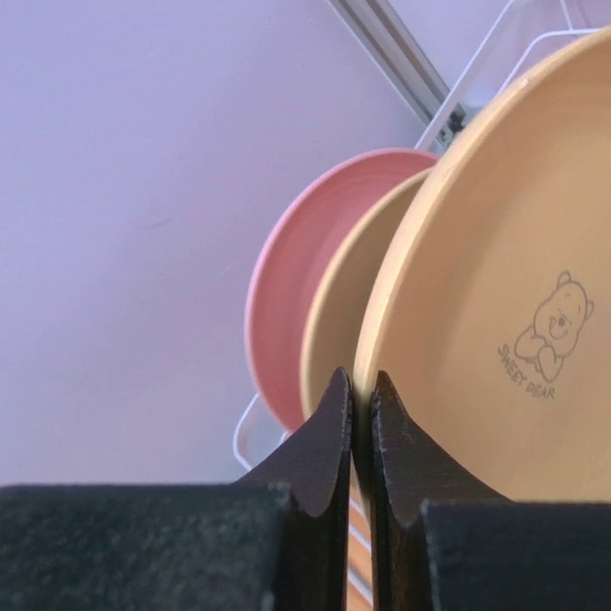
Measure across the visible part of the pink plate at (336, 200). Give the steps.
True size ≈ 14.8 cm
Edges: (256, 387), (376, 150)
Size in the image = √((376 - 256)² + (387 - 150)²) = 266 px
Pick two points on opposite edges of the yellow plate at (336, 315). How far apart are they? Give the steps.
True size ≈ 10.6 cm
Edges: (302, 406), (388, 193)
Size in the image = √((388 - 302)² + (406 - 193)²) = 230 px
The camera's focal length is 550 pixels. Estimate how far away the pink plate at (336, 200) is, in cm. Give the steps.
Depth = focal length · true size / size in the image = 550 · 14.8 / 266 = 30.6 cm
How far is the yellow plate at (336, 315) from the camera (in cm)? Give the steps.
Depth = focal length · true size / size in the image = 550 · 10.6 / 230 = 25.3 cm
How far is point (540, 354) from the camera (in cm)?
18.1
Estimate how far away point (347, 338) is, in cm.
26.0
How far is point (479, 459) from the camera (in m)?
0.174
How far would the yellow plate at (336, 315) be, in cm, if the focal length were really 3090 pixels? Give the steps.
Depth = focal length · true size / size in the image = 3090 · 10.6 / 230 = 142.4 cm
